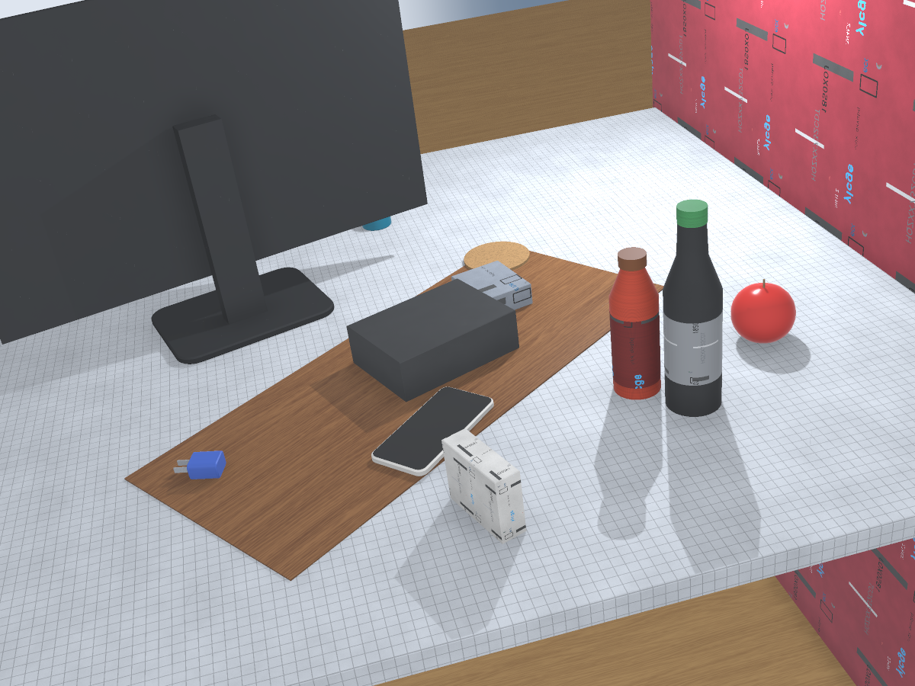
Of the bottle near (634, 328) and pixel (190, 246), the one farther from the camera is pixel (190, 246).
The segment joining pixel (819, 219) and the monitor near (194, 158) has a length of 3 ft.
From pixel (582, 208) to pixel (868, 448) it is 2 ft.
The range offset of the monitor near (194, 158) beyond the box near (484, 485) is 1 ft.
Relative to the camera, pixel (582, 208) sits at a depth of 5 ft.
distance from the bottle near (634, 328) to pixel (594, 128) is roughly 3 ft
